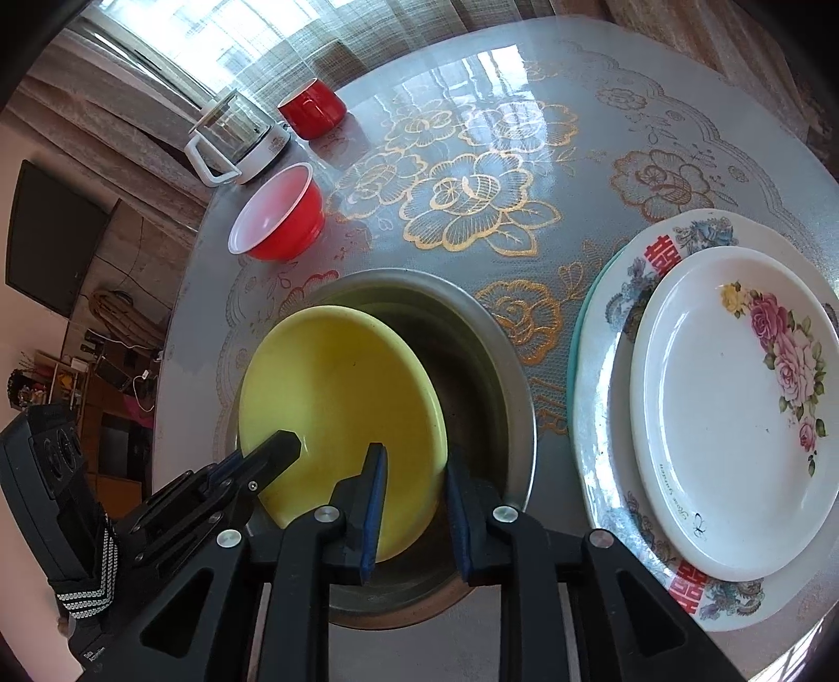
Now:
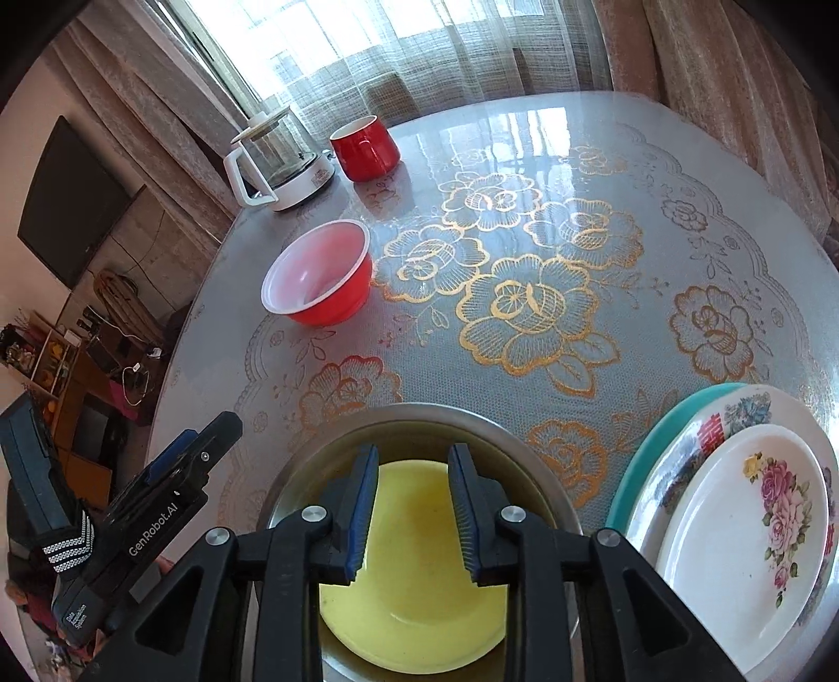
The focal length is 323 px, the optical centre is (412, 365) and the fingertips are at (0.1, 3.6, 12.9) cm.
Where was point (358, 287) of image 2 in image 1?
[309, 215]
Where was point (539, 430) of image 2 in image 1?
[485, 293]
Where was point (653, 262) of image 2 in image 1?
[588, 138]
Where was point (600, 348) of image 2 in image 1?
[538, 214]
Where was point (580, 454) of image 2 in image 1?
[531, 308]
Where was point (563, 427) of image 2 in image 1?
[509, 287]
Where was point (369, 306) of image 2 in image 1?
[325, 233]
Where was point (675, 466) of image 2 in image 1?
[625, 288]
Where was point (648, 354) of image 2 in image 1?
[590, 211]
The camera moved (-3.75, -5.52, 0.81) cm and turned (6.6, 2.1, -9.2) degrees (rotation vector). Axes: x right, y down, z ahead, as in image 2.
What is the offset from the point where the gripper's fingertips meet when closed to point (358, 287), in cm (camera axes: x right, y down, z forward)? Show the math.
Match in image 1: (309, 215)
Lens distortion: too large to triangulate
Estimated depth ≈ 26.1 cm
Right of the camera ≈ -4.6 cm
Down from the camera ≈ -6.5 cm
Offset = (right, down, depth) − fingertips = (-4.6, -6.5, 26.1) − (0.1, 3.6, 12.9) = (-4.7, -10.1, 13.2) cm
If I closed now, would that point be between the fingertips? no
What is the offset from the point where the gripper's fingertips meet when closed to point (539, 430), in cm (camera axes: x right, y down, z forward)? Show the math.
Match in image 1: (485, 293)
Lens distortion: too large to triangulate
Estimated depth ≈ 18.8 cm
Right of the camera ≈ 7.9 cm
Down from the camera ≈ 4.1 cm
Offset = (right, down, depth) − fingertips = (7.9, 4.1, 18.8) − (0.1, 3.6, 12.9) = (7.8, 0.5, 5.9) cm
If I closed now, would that point be between the fingertips? no
